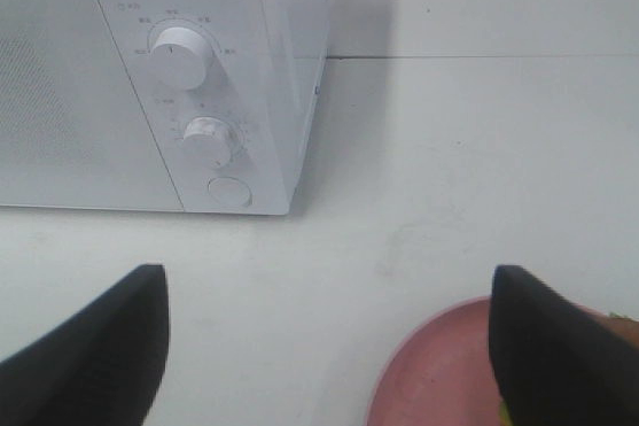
Question: How far to the side of the end effector does the pink plate located at <436, 400> lie?
1: 2.8 inches to the right
2: 2.8 inches to the left
Answer: 1: 2.8 inches to the right

Question: What movement along the gripper's own three axes takes its tips to the microwave located at <145, 38>?
1: 4.5 inches to the left, then 0.4 inches up, then 10.7 inches forward
2: 4.5 inches to the right, then 0.4 inches up, then 10.7 inches forward
Answer: 1: 4.5 inches to the left, then 0.4 inches up, then 10.7 inches forward

Question: How far back from the lens is the pink plate located at <436, 400>?
1: 9.4 inches
2: 14.7 inches
Answer: 2: 14.7 inches

Question: To get the pink plate located at <436, 400> straight ahead of the gripper, up or down in its camera view?
1: down
2: up
Answer: 1: down

